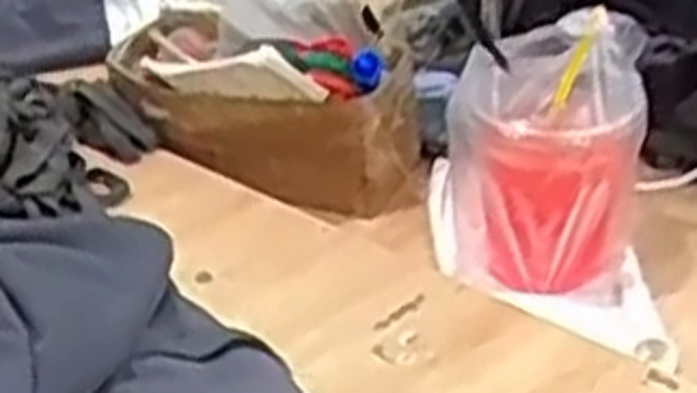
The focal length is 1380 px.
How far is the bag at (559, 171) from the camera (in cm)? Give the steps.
Edge pixels: (583, 8), (583, 298)
Physical size: about 20.2 cm
Apparent size = 298 - 8 = 290 px
Depth = focal length * physical size / apparent size = 1380 * 20.2 / 290 = 96.1 cm
